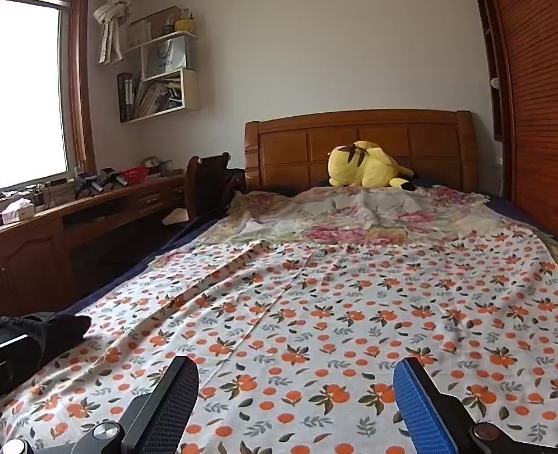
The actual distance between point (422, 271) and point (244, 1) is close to 2.23 m.
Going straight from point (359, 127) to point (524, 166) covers 1.00 m.
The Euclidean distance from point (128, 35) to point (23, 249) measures 1.74 m.
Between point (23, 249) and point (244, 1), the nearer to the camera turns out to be point (23, 249).
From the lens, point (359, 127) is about 2.06 m away.
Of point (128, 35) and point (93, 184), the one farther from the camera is point (128, 35).
